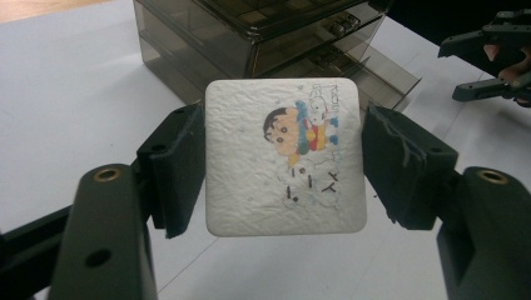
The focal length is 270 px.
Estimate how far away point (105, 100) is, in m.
0.237
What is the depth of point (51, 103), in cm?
22.3
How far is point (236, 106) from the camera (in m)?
0.095
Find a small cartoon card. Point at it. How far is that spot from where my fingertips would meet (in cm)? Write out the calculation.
Where the fingertips would meet: at (277, 138), depth ≈ 10.8 cm
Small cartoon card: at (286, 183), depth ≈ 9.1 cm
Forward = object depth − fingertip depth = 9.1 − 10.8 = -1.7 cm
Right of the fingertips ≈ 0.2 cm
Down from the fingertips ≈ 1.6 cm
Straight-line distance = √(forward² + right² + down²) = √((-1.7)² + 0.2² + 1.6²) = 2.3 cm
